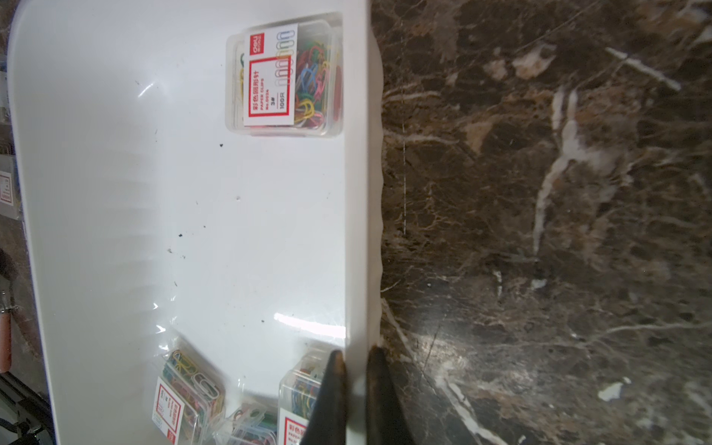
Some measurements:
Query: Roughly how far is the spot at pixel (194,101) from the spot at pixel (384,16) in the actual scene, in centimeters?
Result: Best guess: 13.2cm.
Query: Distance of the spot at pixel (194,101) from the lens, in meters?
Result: The camera is 0.171m from the spot at pixel (194,101).
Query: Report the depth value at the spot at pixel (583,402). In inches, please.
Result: I'd say 4.8in.
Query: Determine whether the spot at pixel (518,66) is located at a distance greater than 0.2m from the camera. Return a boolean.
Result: False
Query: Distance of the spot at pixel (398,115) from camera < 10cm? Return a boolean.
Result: False
